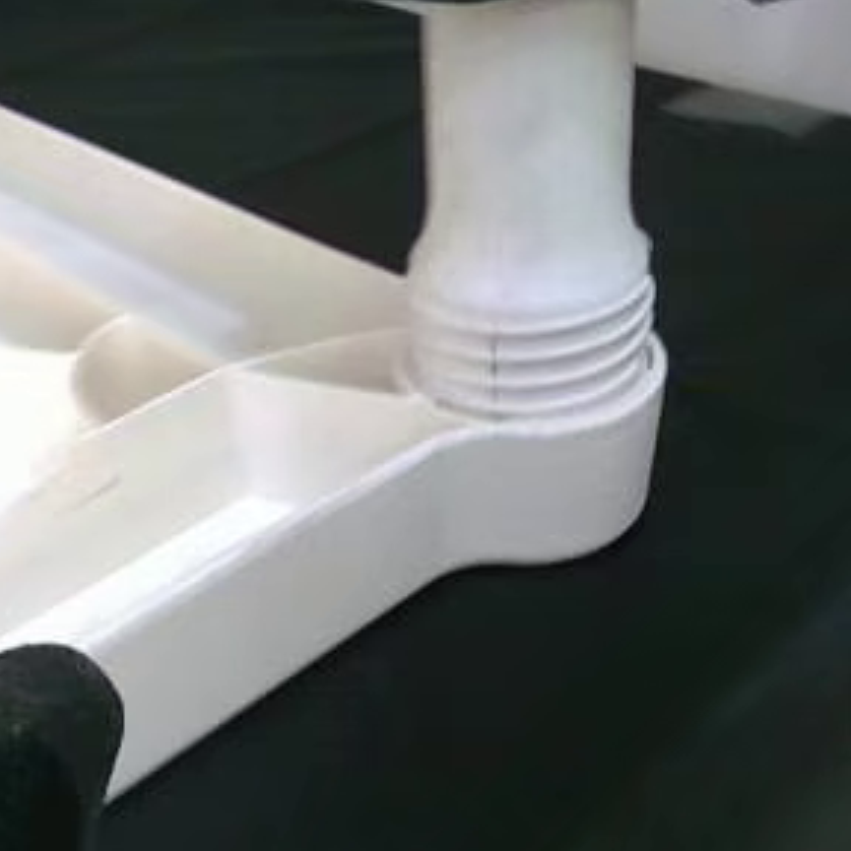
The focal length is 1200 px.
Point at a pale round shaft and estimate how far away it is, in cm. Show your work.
Pixel: (530, 276)
Edges: (429, 199), (630, 191)
Size in pixels = √((630 - 429)² + (199 - 191)²) = 201 px
Real size ≈ 3.6 cm
Distance = focal length × real size / size in pixels = 1200 × 3.6 / 201 = 21.5 cm
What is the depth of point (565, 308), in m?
0.22
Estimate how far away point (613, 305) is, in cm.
22.0
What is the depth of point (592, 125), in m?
0.20
